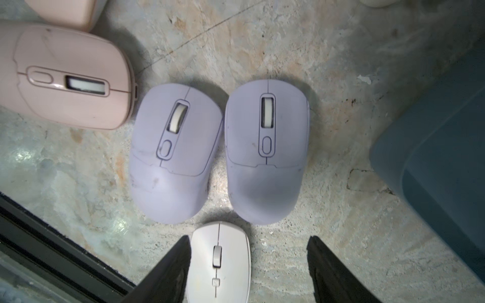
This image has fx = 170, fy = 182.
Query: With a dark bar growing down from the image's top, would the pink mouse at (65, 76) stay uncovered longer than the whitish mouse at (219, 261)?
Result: no
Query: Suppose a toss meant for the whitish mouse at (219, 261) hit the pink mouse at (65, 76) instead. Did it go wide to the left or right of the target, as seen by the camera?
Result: left
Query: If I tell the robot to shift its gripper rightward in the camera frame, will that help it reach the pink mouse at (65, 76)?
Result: no
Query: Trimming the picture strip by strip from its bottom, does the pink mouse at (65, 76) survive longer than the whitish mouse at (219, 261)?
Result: yes
